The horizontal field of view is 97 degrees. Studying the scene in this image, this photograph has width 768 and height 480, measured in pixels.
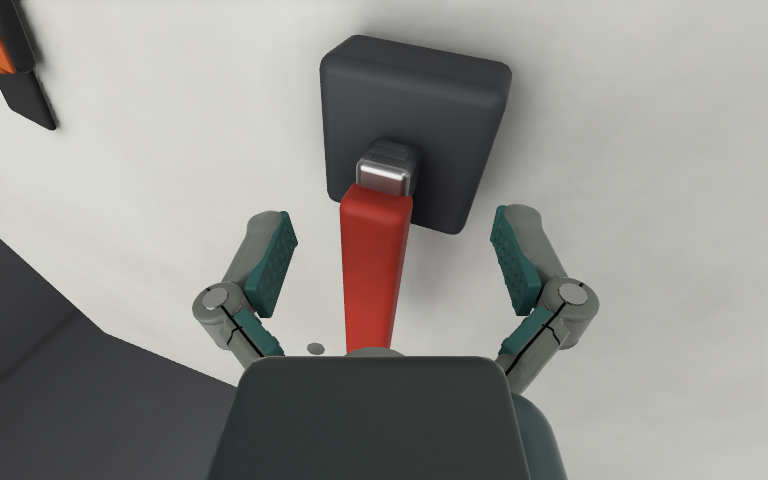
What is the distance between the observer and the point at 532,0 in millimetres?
101

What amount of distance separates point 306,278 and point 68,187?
0.22 meters

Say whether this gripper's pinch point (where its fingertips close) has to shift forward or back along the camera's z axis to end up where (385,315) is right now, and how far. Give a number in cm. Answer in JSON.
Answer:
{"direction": "forward", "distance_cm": 2.0}

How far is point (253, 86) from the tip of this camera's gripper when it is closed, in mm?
95

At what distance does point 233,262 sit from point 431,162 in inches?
2.79

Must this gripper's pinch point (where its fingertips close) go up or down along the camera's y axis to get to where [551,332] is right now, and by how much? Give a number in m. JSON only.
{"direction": "down", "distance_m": 0.027}

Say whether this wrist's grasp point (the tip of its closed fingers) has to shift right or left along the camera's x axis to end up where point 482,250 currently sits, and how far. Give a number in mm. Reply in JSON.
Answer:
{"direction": "right", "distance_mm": 49}

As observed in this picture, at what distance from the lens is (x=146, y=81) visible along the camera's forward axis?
172mm

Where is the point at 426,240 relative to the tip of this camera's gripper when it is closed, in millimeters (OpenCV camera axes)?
(20, 6, 64)

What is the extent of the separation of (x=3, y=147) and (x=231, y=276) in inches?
12.67

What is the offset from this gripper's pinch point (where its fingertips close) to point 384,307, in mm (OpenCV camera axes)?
(-3, 33, 16)

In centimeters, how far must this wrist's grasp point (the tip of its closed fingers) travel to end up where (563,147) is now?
7.1

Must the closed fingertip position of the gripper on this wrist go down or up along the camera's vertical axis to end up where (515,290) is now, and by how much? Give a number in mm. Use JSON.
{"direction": "down", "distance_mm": 21}

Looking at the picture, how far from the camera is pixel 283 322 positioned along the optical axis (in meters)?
0.32

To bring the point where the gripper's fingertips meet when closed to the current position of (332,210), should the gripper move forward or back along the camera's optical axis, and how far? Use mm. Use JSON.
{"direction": "forward", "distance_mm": 73}

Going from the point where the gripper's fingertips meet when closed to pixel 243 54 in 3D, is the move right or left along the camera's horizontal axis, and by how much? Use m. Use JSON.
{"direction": "left", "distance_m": 0.063}

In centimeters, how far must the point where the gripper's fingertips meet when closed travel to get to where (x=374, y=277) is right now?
2.1

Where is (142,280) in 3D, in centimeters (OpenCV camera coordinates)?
(-26.5, 4.4, 37.1)

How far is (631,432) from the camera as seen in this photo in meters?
0.25

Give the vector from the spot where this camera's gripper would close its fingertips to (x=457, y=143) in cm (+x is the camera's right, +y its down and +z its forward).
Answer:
(2.1, -2.5, -1.3)
